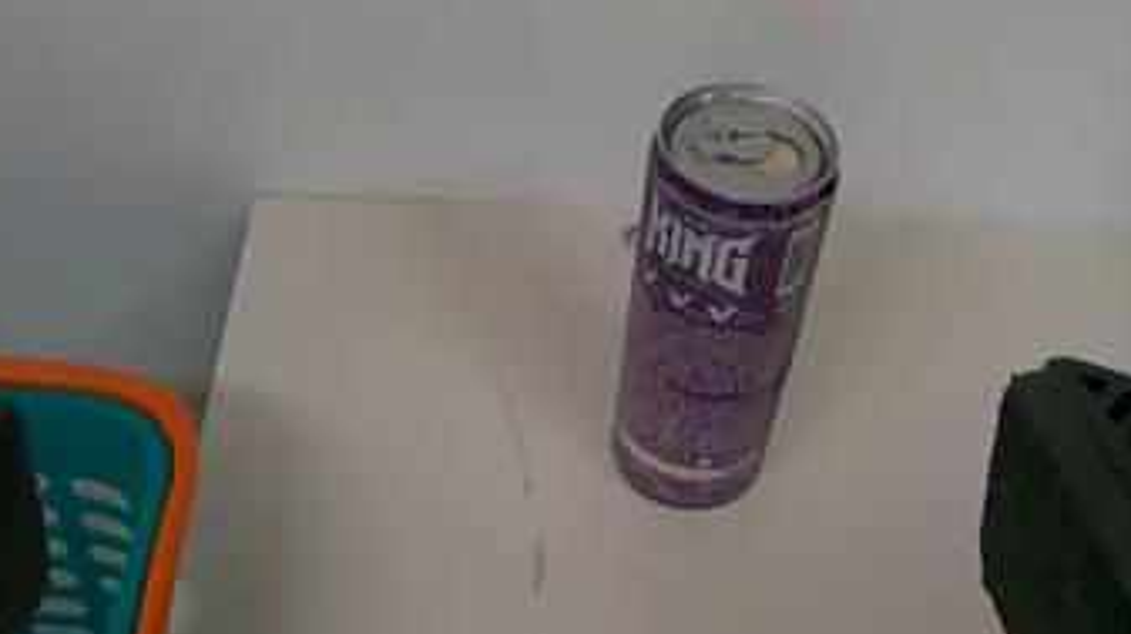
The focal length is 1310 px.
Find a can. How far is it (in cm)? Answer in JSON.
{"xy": [743, 159], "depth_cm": 38.6}
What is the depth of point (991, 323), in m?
0.556
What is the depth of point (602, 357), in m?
0.526
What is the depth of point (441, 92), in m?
0.541
